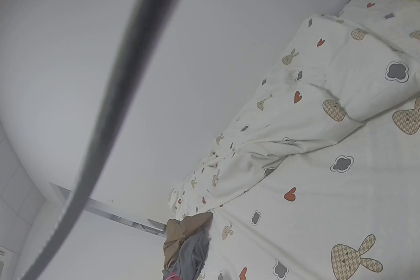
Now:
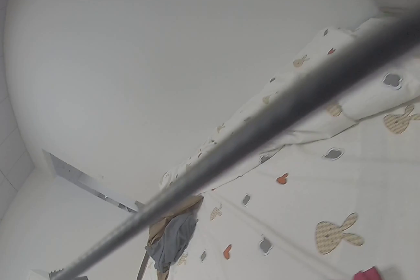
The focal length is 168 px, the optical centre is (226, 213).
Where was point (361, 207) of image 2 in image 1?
[378, 227]
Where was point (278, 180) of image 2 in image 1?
[286, 197]
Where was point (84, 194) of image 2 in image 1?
[97, 219]
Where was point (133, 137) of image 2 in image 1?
[135, 160]
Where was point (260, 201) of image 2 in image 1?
[270, 221]
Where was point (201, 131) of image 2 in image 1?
[201, 145]
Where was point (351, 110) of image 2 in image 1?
[356, 111]
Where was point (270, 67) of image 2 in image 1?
[260, 69]
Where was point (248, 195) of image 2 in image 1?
[257, 212]
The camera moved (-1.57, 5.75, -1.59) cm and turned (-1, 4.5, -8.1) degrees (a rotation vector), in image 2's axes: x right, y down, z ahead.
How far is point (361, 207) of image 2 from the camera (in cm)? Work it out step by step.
Match in image 1: (378, 227)
Lens distortion: too large to triangulate
Depth: about 22.7 cm
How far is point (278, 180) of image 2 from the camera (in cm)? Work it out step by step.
Match in image 1: (286, 197)
Lens distortion: small
Without the rotation = (286, 197) rotated by (1, -4.5, 8.1) degrees = (273, 202)
Parallax in y = 202 - 180 = 22 px
Pixels from centre = 202 - 213 = -11 px
Depth = (focal length * move down - pixels from centre * move ahead) / parallax = (168 * 5.75 - (-11) * (-1.59)) / 22 = (966 - 17.49) / 22 = 948.51 / 22 = 43.1 cm
